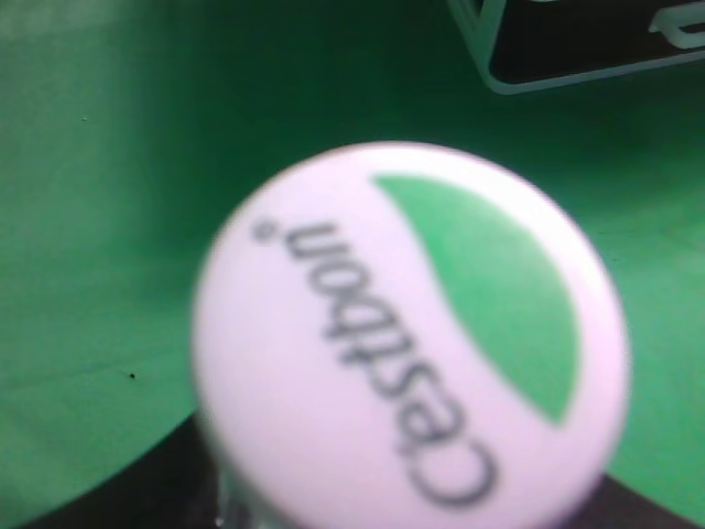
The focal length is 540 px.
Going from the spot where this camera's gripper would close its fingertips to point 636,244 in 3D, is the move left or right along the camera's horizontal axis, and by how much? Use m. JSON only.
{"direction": "right", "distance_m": 0.204}

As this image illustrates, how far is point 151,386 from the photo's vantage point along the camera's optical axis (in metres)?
0.358

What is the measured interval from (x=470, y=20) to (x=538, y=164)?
0.479 ft

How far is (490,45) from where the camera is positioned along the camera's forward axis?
0.434m

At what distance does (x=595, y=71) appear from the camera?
45.8cm

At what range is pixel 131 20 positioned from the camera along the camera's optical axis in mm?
508

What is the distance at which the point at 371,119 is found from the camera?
1.490ft

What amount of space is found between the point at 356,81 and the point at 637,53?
0.233 m

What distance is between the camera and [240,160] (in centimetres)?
43.7

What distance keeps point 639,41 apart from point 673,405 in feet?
0.927

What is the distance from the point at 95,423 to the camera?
34.9 centimetres

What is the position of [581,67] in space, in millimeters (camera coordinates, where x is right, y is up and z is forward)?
(189, 148, 453)

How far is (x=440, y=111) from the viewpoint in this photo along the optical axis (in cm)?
45.7

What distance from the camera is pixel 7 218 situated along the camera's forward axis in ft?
1.365

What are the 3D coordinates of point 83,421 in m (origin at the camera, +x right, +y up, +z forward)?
(-0.172, -0.112, 0.349)

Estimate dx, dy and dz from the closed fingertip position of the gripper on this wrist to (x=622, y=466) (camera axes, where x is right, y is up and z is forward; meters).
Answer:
(0.161, -0.101, 0.209)

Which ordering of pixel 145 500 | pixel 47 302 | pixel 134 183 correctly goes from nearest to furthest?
pixel 145 500 → pixel 47 302 → pixel 134 183

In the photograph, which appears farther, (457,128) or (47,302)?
(457,128)

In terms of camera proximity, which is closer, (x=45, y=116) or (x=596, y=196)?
(x=596, y=196)

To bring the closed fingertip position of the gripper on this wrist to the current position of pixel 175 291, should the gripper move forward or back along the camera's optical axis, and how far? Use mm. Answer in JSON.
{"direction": "forward", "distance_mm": 267}

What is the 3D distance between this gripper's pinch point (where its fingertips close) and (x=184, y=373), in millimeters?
272

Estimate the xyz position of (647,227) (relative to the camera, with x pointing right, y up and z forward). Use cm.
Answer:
(21.7, 1.4, 40.2)

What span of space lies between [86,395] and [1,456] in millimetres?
59

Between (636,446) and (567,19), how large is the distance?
0.981 ft

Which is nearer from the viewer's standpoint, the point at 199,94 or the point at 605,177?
the point at 605,177

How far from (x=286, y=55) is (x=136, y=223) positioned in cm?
20.0

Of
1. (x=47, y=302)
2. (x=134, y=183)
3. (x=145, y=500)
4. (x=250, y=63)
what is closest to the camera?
(x=145, y=500)
